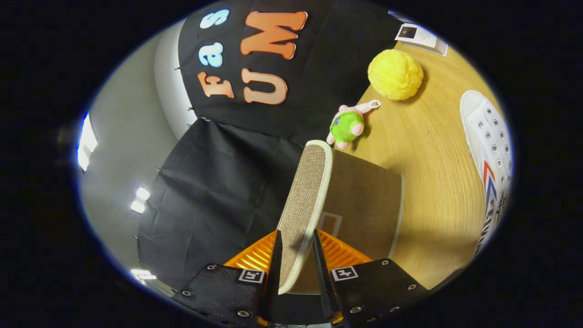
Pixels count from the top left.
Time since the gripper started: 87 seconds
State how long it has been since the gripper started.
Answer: It has been 87 seconds since the gripper started.
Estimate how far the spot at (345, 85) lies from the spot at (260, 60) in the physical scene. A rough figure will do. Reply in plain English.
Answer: They're about 19 in apart.
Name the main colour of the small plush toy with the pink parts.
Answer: Green
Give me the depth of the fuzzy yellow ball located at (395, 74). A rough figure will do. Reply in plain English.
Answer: About 7 in.
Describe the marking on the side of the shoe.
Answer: Red and blue stripes
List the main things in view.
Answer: A fuzzy ball, a small plush toy, a shoe, a tan box-like object with a pale rim, decorative letters on black fabric, and a gripper are in view.
